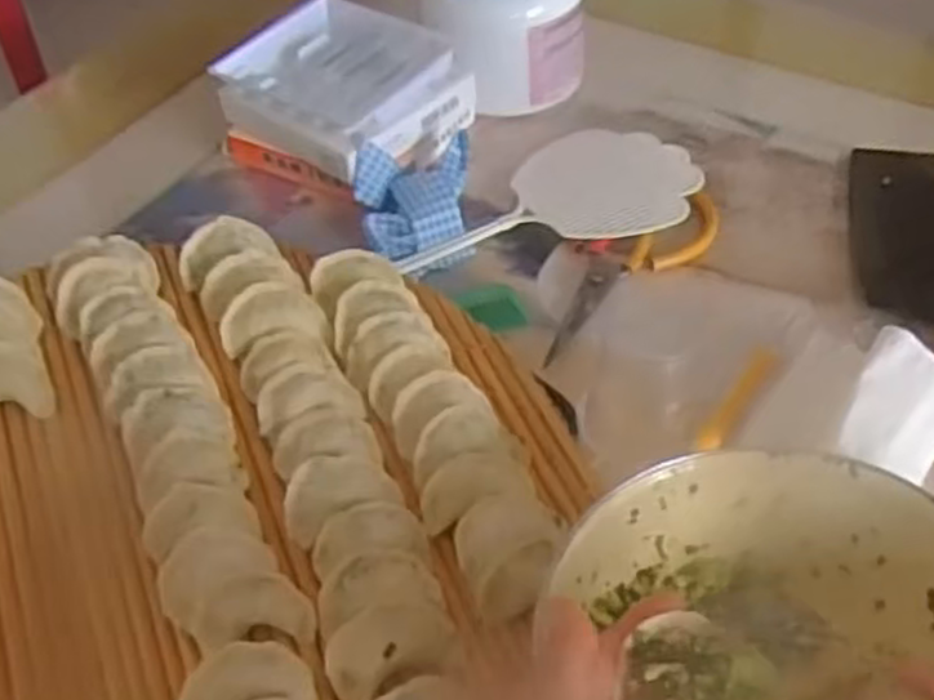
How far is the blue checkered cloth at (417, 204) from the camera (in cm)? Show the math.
Edge pixels: (465, 131), (374, 251)
True size ~ 10.2 cm
Apparent size = sqrt((465 - 374)**2 + (251 - 131)**2) = 151 px
Focal length ~ 990 px
Distance from the camera = focal length * true size / apparent size = 990 * 10.2 / 151 = 66.9 cm
